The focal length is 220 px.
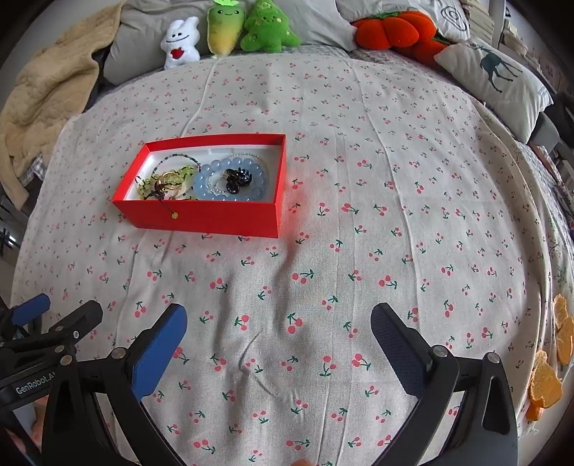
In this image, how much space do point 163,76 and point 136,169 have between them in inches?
13.65

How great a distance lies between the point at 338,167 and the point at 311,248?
118 millimetres

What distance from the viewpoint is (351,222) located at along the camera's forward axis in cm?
21.3

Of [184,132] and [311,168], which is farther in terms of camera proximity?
[184,132]

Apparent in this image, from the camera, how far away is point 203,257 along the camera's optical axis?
207 millimetres

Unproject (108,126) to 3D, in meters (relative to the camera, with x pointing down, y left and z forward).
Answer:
(-0.276, 0.410, 0.349)

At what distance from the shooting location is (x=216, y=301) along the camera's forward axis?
0.620 ft

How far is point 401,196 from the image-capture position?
0.226 m

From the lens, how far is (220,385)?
0.491ft

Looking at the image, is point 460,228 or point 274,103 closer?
point 460,228

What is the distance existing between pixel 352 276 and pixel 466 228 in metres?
0.171

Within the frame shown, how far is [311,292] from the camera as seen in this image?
0.184 m

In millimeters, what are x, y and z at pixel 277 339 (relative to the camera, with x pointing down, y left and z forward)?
(80, 3, 169)

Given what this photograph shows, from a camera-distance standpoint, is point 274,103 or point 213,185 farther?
point 274,103

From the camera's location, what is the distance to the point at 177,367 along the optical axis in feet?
0.513

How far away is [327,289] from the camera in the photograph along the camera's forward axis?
18.4cm

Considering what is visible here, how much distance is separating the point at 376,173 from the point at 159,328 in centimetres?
26.7
